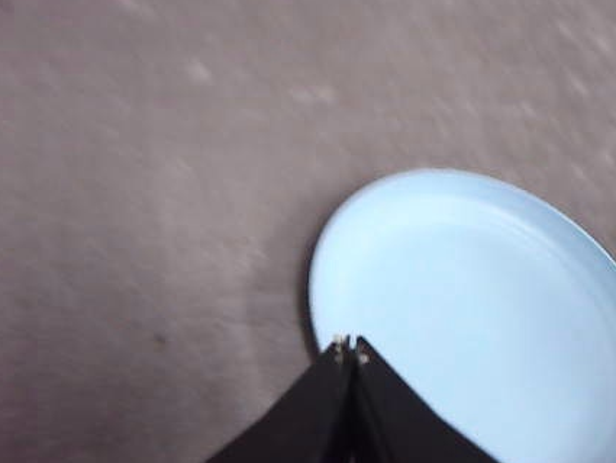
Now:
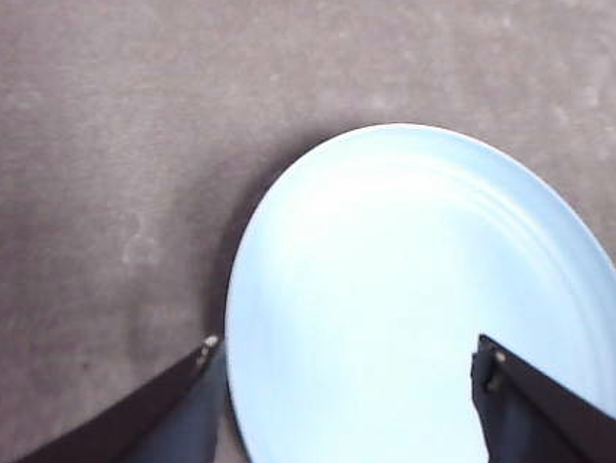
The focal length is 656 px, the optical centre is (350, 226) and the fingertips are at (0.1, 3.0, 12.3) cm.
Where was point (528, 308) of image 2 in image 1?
[553, 308]
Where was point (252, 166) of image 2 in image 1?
[327, 205]
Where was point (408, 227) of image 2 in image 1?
[447, 247]
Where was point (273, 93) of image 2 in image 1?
[343, 162]
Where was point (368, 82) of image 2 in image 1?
[415, 152]
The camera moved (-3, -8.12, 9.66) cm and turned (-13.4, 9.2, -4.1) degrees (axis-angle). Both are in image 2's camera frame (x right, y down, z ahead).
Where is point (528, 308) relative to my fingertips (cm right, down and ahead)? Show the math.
In image 1: (553, 308)
Lens distortion: small
Corrected for the turn = (553, 308) rotated by (13.4, -9.2, 4.1) degrees = (441, 164)
Disparity in y = 164 − 308 = -144 px
Pixels from centre = 164 − 226 = -62 px
Depth = (focal length × move down − pixels from centre × move ahead) ÷ disparity = (656 × (-8.12) − (-62) × 9.66) ÷ (-144) = (-5326.72 − (-598.92)) ÷ (-144) = -4727.8 ÷ (-144) = 32.8 cm
Right of the camera = (x − centre x) × depth ÷ focal length = (528 − 350) × 32.8 ÷ 656 = 8.9 cm
Down from the camera = (y − centre y) × depth ÷ focal length = (308 − 226) × 32.8 ÷ 656 = 4.1 cm
From the fingertips = (right, down, depth) − fingertips = (8.9, 4.1, 32.8) − (0.1, 3.0, 12.3) = (8.8, 1.1, 20.5) cm
Is that point where the fingertips would close? no
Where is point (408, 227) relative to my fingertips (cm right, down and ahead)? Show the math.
In image 1: (447, 247)
Lens distortion: small
Corrected for the turn = (447, 247) rotated by (13.4, -9.2, 4.1) degrees = (345, 95)
Disparity in y = 95 − 227 = -132 px
Pixels from centre = 95 − 226 = -131 px
Depth = (focal length × move down − pixels from centre × move ahead) ÷ disparity = (656 × (-8.12) − (-131) × 9.66) ÷ (-132) = (-5326.72 − (-1265.46)) ÷ (-132) = -4061.26 ÷ (-132) = 30.8 cm
Right of the camera = (x − centre x) × depth ÷ focal length = (408 − 350) × 30.8 ÷ 656 = 2.7 cm
Down from the camera = (y − centre y) × depth ÷ focal length = (227 − 226) × 30.8 ÷ 656 = 0.0 cm
From the fingertips = (right, down, depth) − fingertips = (2.7, 0.0, 30.8) − (0.1, 3.0, 12.3) = (2.6, -3.0, 18.5) cm
Is that point where the fingertips would close? no
